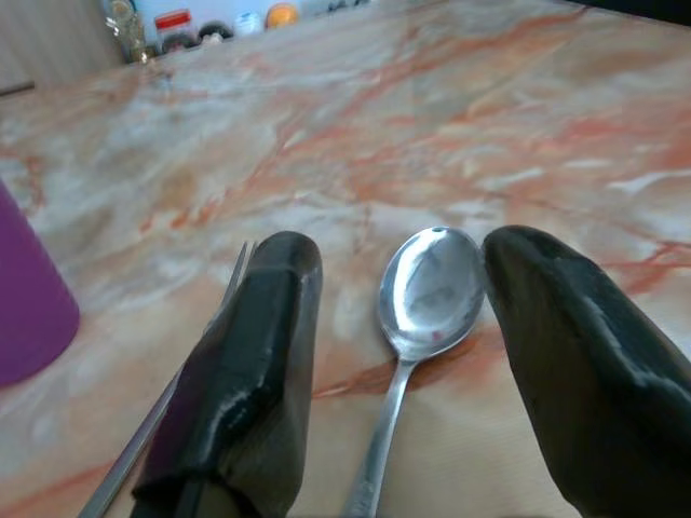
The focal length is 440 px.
- the spot at (136, 401) / the spoon at (432, 289) distance: 124 mm
- camera-nearest of the spot at (34, 305) and the spot at (368, 463): the spot at (368, 463)
- depth of the spot at (497, 244): 94 mm
- depth at the spoon at (432, 289): 170 mm
- range to the spot at (485, 82): 357 mm
- nearer to lens (the spot at (136, 401) / the spot at (190, 201)): the spot at (136, 401)
